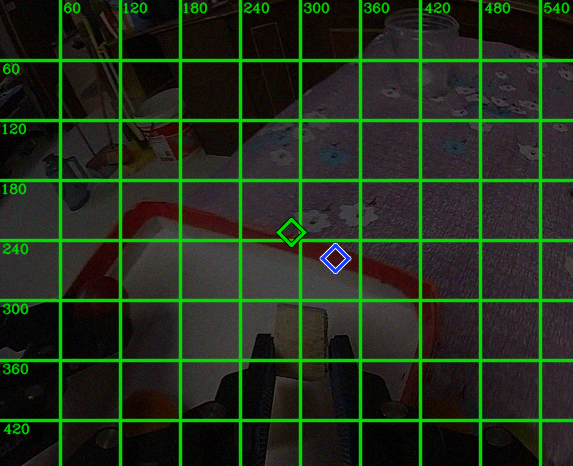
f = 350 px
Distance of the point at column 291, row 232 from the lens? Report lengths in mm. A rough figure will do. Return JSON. {"value_mm": 242}
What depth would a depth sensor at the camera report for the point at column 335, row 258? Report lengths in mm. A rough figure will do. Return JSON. {"value_mm": 182}
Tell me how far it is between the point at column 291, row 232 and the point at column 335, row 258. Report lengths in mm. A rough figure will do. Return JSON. {"value_mm": 66}
